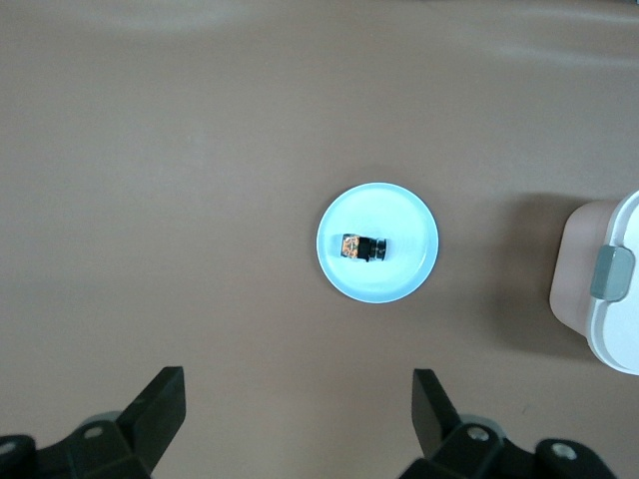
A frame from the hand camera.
Prompt: Measure the straight-line distance from the spot at pixel [257, 215] to the blue plate @ [399, 216]. Tell me briefly.
Response: 22.3 cm or so.

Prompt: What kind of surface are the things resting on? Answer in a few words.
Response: A plain, smooth grey-beige surface

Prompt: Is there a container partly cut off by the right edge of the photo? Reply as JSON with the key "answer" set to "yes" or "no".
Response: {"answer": "yes"}

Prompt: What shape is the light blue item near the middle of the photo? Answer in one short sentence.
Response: It is round.

